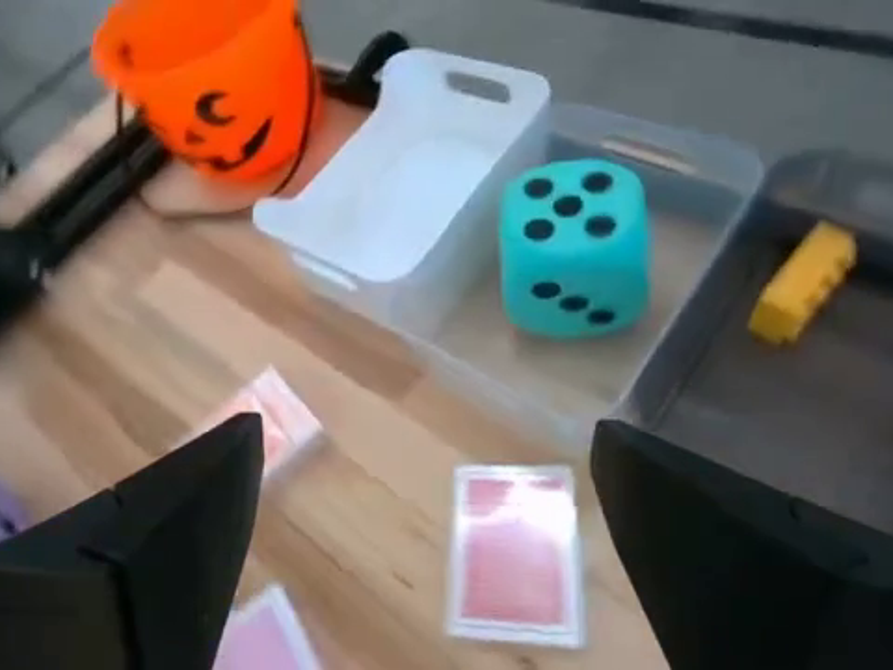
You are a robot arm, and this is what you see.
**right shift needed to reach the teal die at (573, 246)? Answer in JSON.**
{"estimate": true}

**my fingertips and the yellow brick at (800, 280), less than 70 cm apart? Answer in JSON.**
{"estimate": true}

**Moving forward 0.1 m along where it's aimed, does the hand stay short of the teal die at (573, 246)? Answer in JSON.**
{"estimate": true}

